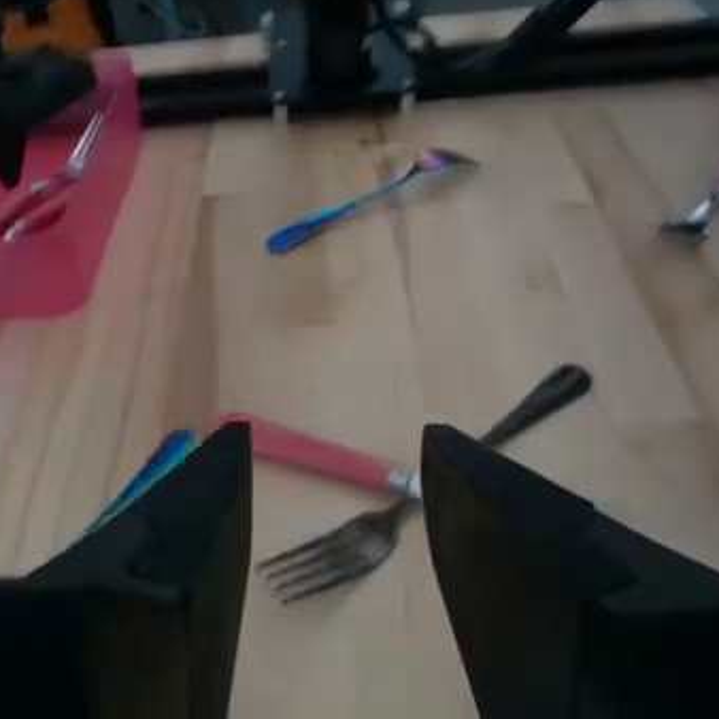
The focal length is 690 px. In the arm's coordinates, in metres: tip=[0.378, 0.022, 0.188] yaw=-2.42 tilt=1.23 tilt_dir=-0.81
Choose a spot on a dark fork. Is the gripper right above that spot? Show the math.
Dark fork: at (537, 403)
Where the gripper would land: below the image
Error right in the image: about 0.094 m
Error up in the image: about 0.180 m
Image right, in the arm's axes = (cos(yaw), sin(yaw)) = (cos(-2.42), sin(-2.42)) = (-0.751, -0.661)
Image up, in the arm's axes = (-sin(yaw), cos(yaw)) = (0.661, -0.751)
Move = error right * image right + error up * image up = 0.094 * (-0.751, -0.661) + 0.180 * (0.661, -0.751) = (0.048, -0.197) m
Goal = tip + move = (0.378, 0.022) + (0.048, -0.197) = (0.426, -0.175) m
Length of the move = sqrt(0.048^2 + (-0.197)^2) = 0.203 m
Lined up (within 0.02 m)? 0.203 >= 0.02, so no
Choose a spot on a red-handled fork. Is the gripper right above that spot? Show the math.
Red-handled fork: at (320, 460)
Where the gripper would land: below the image
Error right in the image: about -0.017 m
Error up in the image: about 0.150 m
Image right, in the arm's axes = (cos(yaw), sin(yaw)) = (cos(-2.42), sin(-2.42)) = (-0.751, -0.661)
Image up, in the arm's axes = (-sin(yaw), cos(yaw)) = (0.661, -0.751)
Move = error right * image right + error up * image up = -0.017 * (-0.751, -0.661) + 0.150 * (0.661, -0.751) = (0.112, -0.101) m
Goal = tip + move = (0.378, 0.022) + (0.112, -0.101) = (0.490, -0.079) m
Length of the move = sqrt(0.112^2 + (-0.101)^2) = 0.151 m
Lined up (within 0.02 m)? 0.151 >= 0.02, so no
